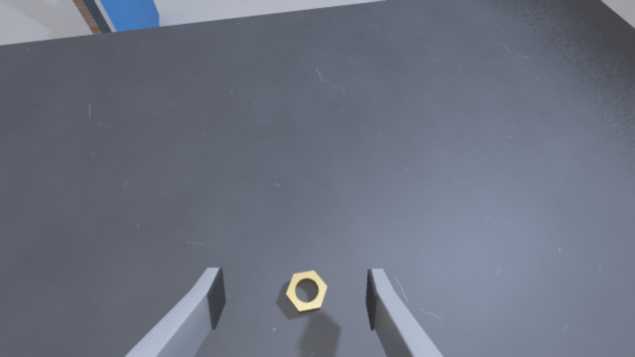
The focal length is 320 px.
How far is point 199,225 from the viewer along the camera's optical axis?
199 millimetres

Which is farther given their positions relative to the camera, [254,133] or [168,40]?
[168,40]

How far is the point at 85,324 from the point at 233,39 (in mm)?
242

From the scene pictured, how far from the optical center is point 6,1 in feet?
5.702

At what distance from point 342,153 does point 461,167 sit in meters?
0.085

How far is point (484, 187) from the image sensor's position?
8.72 inches

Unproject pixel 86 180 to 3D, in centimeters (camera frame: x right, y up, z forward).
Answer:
(-15.2, -0.2, 21.2)

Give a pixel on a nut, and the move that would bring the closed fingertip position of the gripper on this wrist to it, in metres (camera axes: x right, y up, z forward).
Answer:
(300, 281), offset (0.001, -0.006, 0.027)

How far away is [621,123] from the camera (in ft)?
0.846

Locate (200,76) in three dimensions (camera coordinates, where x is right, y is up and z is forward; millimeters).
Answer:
(-96, 84, 266)

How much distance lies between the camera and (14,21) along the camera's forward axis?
165.5 cm

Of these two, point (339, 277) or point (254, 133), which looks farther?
point (254, 133)

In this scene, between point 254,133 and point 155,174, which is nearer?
point 155,174

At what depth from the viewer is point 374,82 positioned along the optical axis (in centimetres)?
27.0

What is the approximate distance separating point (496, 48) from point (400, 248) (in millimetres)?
227

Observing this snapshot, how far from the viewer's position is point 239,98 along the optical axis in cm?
25.5

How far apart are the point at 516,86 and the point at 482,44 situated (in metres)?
0.058

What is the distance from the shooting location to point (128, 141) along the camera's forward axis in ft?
0.754
